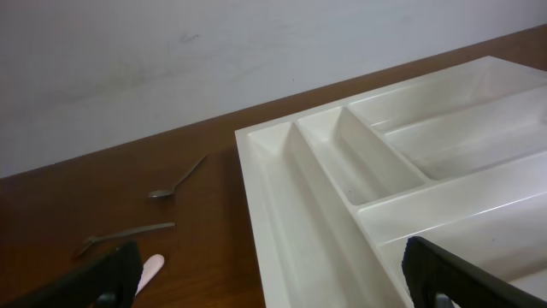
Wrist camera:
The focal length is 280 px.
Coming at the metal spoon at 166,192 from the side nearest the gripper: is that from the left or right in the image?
right

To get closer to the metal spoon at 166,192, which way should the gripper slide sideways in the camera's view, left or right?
left

